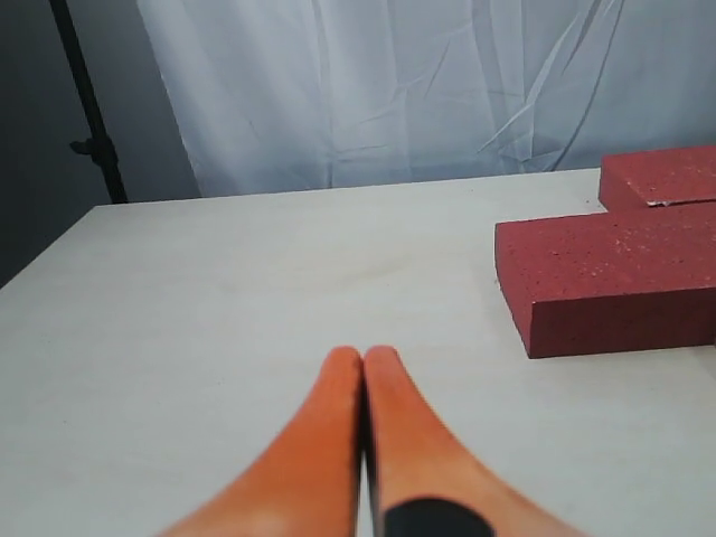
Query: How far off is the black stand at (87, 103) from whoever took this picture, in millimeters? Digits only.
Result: 712
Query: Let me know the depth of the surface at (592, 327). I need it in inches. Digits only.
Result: 14.8
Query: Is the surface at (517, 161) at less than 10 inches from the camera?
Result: No.
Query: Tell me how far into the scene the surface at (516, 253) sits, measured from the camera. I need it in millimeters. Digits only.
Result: 423
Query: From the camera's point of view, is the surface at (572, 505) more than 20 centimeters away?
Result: Yes.
